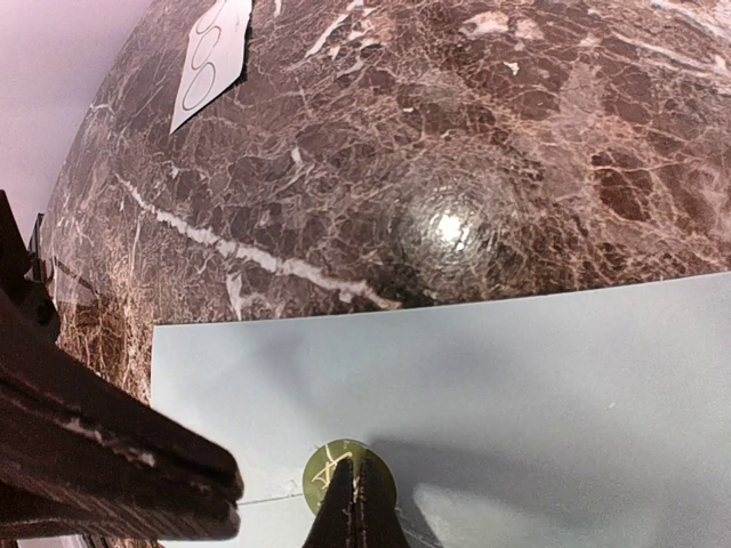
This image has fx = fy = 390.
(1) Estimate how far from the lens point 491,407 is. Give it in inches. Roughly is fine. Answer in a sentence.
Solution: Measured from the camera, point 491,407 is 3 inches away.
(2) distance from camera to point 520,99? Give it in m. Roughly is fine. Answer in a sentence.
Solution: The camera is separated from point 520,99 by 0.10 meters.
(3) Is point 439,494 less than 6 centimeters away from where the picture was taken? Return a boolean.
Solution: false
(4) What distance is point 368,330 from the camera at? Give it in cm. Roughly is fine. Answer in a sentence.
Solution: The depth of point 368,330 is 11 centimeters.
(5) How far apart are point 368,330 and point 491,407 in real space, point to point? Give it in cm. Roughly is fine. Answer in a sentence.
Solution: Going straight from point 368,330 to point 491,407 covers 4 centimeters.
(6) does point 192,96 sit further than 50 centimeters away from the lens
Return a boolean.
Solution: false
